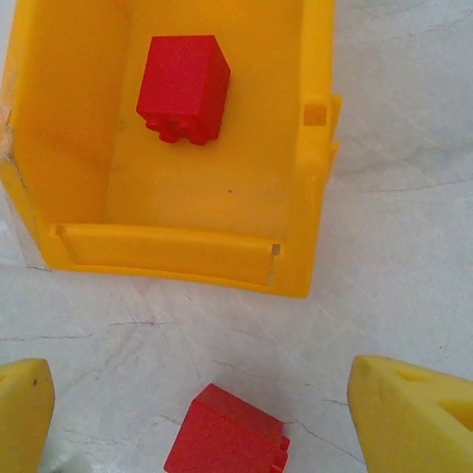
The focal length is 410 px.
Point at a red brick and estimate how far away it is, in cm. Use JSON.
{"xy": [226, 434], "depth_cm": 16.3}
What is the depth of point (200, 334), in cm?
20.2
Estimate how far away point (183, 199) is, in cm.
21.1
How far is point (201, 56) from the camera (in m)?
0.182
